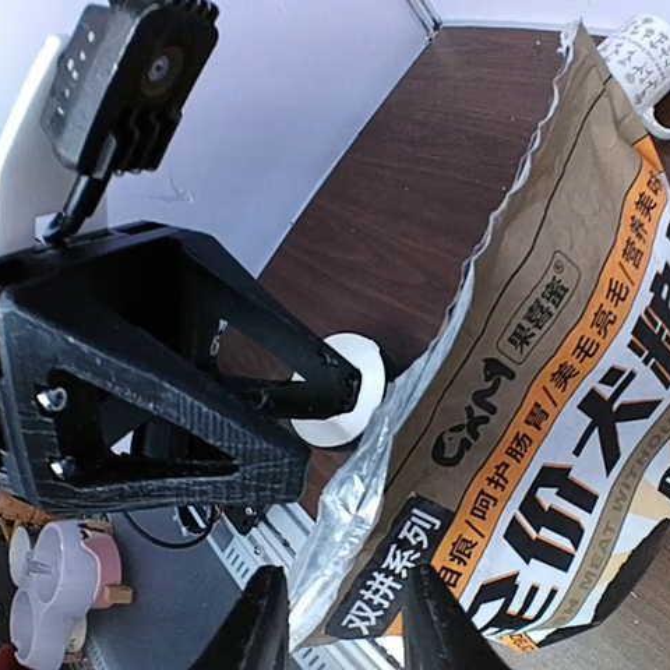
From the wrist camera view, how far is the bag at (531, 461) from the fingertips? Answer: Distance is 9.8 centimetres.
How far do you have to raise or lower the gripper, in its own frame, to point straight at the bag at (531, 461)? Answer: It's 2.1 centimetres down in the gripper's frame.
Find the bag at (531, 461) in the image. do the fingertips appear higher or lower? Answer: In the image, the fingertips appear lower than the bag at (531, 461).
